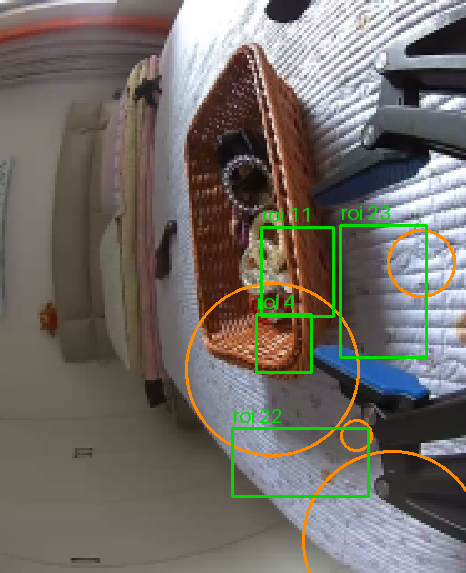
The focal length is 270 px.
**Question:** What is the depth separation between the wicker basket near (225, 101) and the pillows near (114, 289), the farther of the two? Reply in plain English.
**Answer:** Around 92.7 centimeters deeper.

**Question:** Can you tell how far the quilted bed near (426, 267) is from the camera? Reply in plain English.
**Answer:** Close to 13.0 centimeters.

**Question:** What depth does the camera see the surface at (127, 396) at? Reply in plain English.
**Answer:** About 179.0 centimeters from the camera.

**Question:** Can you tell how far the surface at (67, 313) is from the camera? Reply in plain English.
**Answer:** Looks like 151.6 centimeters.

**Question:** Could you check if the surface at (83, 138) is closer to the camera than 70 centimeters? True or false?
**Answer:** false

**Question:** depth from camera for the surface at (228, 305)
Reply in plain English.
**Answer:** Around 31.8 centimeters.

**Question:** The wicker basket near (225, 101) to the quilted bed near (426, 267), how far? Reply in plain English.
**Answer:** About 26.0 centimeters, straight-line.

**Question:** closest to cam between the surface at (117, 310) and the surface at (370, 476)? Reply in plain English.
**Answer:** the surface at (370, 476)

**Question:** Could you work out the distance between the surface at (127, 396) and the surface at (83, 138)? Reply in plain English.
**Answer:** Close to 191.4 centimeters.

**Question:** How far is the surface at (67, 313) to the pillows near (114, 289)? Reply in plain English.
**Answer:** Around 65.0 centimeters, point to point.

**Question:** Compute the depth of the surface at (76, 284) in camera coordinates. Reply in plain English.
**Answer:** Approximately 153.0 centimeters.

